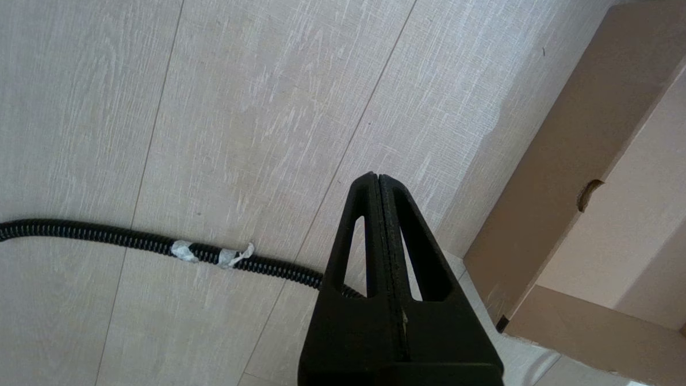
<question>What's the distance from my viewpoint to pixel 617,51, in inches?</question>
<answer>In this image, the depth of pixel 617,51 is roughly 12.8 inches.</answer>
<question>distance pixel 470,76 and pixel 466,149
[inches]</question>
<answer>The distance separating pixel 470,76 and pixel 466,149 is roughly 3.1 inches.</answer>
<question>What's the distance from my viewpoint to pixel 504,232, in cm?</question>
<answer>Pixel 504,232 has a depth from the camera of 39.7 centimeters.</answer>
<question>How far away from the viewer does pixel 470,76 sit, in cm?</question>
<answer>Pixel 470,76 appears at a camera distance of 39.2 centimeters.</answer>
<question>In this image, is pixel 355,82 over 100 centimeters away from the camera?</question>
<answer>no</answer>
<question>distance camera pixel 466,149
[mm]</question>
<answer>The distance from the camera to pixel 466,149 is 420 millimeters.</answer>
